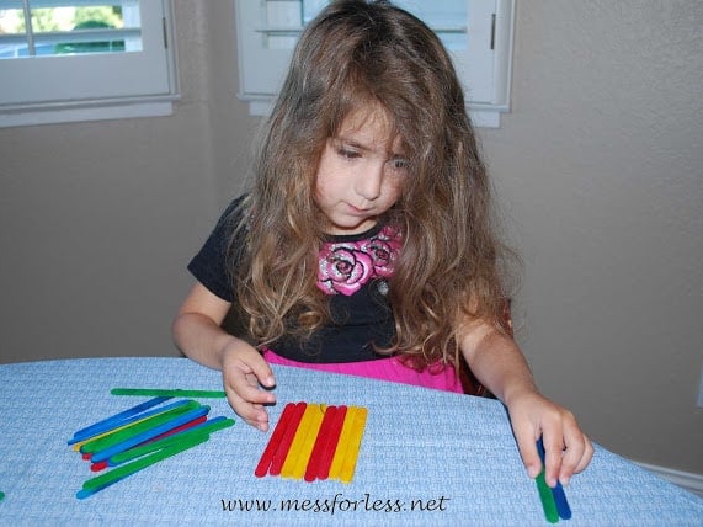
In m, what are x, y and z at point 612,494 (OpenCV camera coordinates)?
(0.25, 0.22, 0.67)

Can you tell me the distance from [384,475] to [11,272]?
4.42 feet

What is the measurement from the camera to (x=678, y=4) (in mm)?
1327

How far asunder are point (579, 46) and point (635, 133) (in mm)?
215

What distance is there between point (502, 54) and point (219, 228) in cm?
74

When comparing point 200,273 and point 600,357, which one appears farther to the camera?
point 600,357

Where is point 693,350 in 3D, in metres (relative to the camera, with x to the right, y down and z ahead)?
(0.75, 0.19, 1.51)

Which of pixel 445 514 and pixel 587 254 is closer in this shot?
pixel 445 514

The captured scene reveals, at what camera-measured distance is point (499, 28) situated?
56.8 inches

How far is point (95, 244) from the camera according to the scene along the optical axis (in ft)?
5.77

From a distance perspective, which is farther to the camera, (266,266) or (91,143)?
(91,143)

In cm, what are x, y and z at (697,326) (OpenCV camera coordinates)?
(75, 14, 149)

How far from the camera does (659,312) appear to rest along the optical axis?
151 cm

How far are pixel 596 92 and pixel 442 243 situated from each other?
0.61m

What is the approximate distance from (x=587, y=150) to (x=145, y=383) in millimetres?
1049

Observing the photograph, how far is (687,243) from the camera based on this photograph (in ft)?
4.73

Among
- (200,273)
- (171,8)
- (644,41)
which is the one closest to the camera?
(200,273)

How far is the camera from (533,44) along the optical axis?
4.76 ft

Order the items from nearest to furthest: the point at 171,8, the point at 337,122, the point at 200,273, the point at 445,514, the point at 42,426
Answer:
the point at 445,514
the point at 42,426
the point at 337,122
the point at 200,273
the point at 171,8

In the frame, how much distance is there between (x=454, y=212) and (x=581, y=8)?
2.04 ft

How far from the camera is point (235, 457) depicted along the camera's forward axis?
72 centimetres

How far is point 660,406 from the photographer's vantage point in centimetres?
158

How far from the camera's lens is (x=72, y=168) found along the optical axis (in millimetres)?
1692
